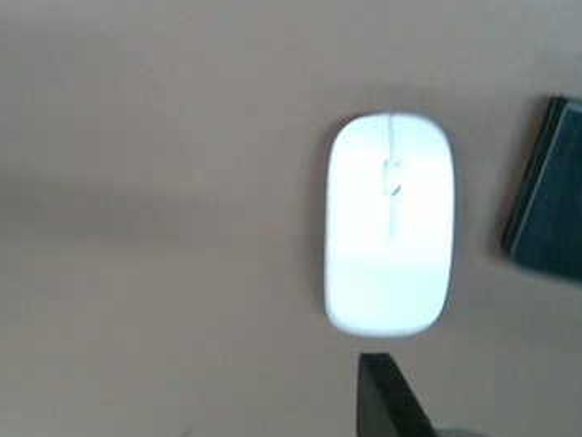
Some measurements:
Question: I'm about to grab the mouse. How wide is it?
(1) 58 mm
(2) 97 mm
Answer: 1

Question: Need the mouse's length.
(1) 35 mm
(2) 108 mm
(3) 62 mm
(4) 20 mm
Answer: 2

